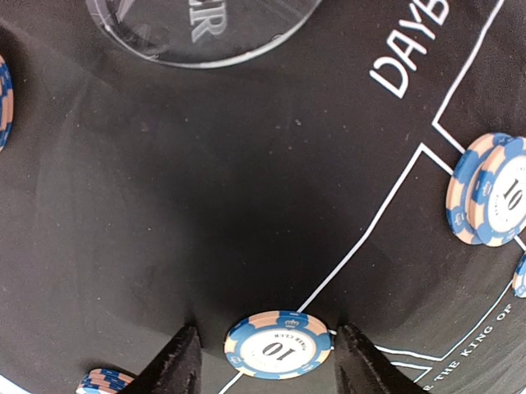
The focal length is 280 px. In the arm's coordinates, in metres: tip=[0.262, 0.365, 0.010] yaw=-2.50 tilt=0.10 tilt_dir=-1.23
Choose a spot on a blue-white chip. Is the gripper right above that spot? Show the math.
Blue-white chip: at (278, 345)
Spot straight below the gripper: (268, 339)
Error right in the picture ≈ 0.004 m
Error up in the picture ≈ -0.002 m
Picture right, in the arm's axes = (cos(yaw), sin(yaw)) = (cos(-2.50), sin(-2.50)) = (-0.801, -0.598)
Picture up, in the arm's axes = (-sin(yaw), cos(yaw)) = (0.598, -0.801)
Move = error right × picture right + error up × picture up = 0.004 × (-0.801, -0.598) + (-0.002) × (0.598, -0.801) = (-0.004, -0.001) m
Target = tip + move = (0.262, 0.365) + (-0.004, -0.001) = (0.258, 0.364) m
Length of the move = √((-0.004)² + (-0.001)²) = 0.004 m
Lined up (within 0.02 m)? 0.004 < 0.02, so yes
